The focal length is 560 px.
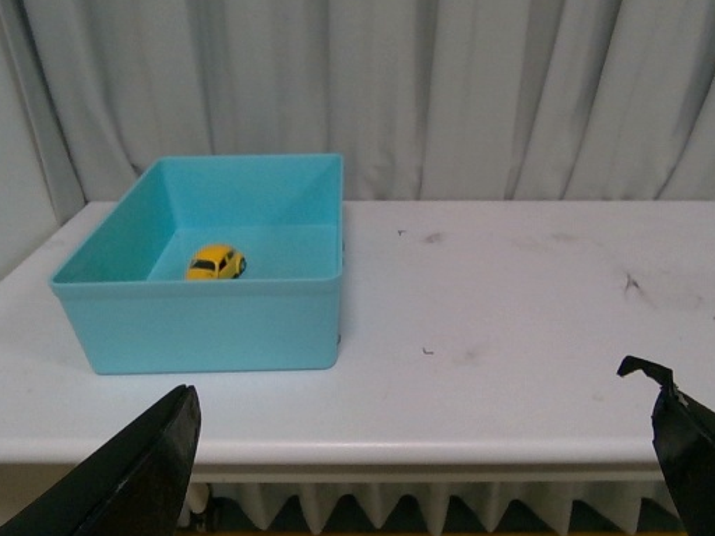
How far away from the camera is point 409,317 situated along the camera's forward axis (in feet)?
1.863

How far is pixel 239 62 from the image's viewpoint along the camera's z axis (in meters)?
0.681

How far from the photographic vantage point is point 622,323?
56.0 cm

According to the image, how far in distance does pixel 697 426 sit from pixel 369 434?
1.187 feet

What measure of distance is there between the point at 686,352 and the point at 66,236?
0.760m

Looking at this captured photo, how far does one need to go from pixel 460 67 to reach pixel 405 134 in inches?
4.13

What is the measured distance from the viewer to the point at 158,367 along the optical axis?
1.609ft

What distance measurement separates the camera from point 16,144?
26.49 inches

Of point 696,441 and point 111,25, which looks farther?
point 111,25

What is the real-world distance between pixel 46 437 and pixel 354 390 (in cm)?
24.3

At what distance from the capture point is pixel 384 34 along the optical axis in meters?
0.657

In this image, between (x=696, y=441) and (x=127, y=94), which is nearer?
(x=696, y=441)

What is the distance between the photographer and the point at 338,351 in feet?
1.701

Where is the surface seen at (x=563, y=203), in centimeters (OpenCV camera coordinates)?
(29.9, -9.4, 80.5)

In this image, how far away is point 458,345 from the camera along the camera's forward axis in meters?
0.525

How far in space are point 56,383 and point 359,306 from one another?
0.954 ft

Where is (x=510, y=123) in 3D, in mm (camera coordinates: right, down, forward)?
(194, -183, 704)

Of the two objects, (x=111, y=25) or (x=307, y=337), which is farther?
(x=111, y=25)

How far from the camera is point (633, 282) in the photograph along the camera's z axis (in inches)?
24.93

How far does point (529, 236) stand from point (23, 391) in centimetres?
59.7

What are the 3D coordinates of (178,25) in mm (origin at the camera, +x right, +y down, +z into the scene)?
(-209, -283, 650)

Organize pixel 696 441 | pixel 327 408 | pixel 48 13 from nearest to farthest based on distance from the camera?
1. pixel 696 441
2. pixel 327 408
3. pixel 48 13

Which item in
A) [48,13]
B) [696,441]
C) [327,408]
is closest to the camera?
[696,441]
